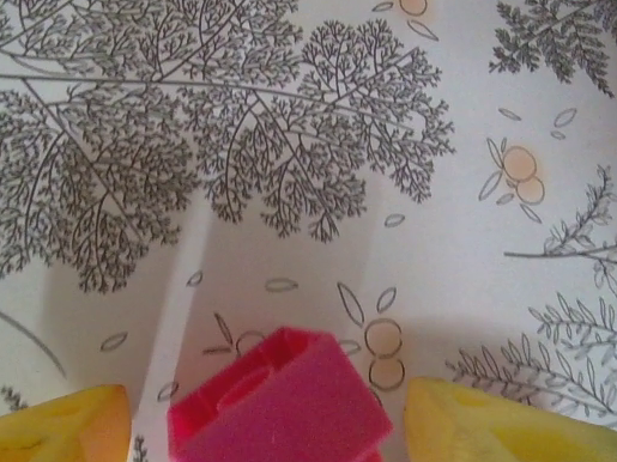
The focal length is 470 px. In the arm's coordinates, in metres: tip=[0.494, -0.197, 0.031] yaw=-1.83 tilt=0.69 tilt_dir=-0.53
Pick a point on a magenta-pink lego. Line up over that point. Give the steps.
Magenta-pink lego: at (286, 424)
Spot straight below the gripper: (267, 404)
Error right in the picture ≈ -0.001 m
Error up in the picture ≈ -0.001 m
Picture right, in the arm's axes = (cos(yaw), sin(yaw)) = (cos(-1.83), sin(-1.83)) = (-0.256, -0.967)
Picture up, in the arm's axes = (-sin(yaw), cos(yaw)) = (0.967, -0.256)
Move = error right × picture right + error up × picture up = -0.001 × (-0.256, -0.967) + (-0.001) × (0.967, -0.256) = (-0.001, 0.001) m
Goal = tip + move = (0.494, -0.197) + (-0.001, 0.001) = (0.493, -0.196) m
Distance to move = √((-0.001)² + 0.001²) = 0.001 m
Lined up before the move (within 0.02 m)? 0.001 < 0.02, so yes
